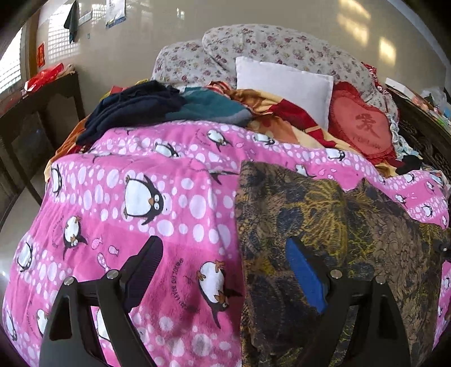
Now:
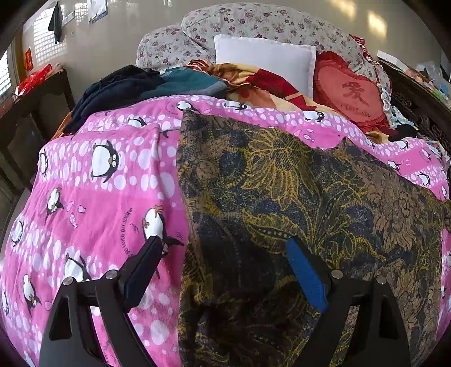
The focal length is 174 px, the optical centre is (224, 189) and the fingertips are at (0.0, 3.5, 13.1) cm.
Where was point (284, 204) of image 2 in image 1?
[341, 259]
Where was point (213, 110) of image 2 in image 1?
[245, 144]
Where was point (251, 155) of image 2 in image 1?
[308, 208]
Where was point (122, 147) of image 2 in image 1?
[167, 188]
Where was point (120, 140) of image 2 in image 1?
[162, 178]
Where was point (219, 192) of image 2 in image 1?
[276, 251]
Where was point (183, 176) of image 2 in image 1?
[243, 235]
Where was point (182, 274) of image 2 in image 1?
[241, 324]
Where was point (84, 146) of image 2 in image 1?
[113, 175]
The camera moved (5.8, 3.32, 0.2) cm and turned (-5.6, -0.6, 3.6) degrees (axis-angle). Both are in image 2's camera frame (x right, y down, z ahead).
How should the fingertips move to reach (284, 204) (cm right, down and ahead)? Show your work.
Same point in image 1: (341, 259)
Lens distortion: too large to triangulate
Depth ≈ 14.0 cm
Right of the camera ≈ 5.1 cm
Down from the camera ≈ 1.3 cm
Offset = (right, down, depth) - fingertips = (5.1, 1.3, 14.0) - (0.0, 3.5, 13.1) = (5.1, -2.2, 0.9) cm
Between the fingers? no
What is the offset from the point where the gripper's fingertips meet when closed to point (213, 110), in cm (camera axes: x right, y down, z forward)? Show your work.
Same point in image 1: (245, 144)
Lens distortion: too large to triangulate
Depth ≈ 31.2 cm
Right of the camera ≈ -2.2 cm
Down from the camera ≈ -15.3 cm
Offset = (right, down, depth) - fingertips = (-2.2, -15.3, 31.2) - (0.0, 3.5, 13.1) = (-2.2, -18.8, 18.1) cm
Between the fingers? no
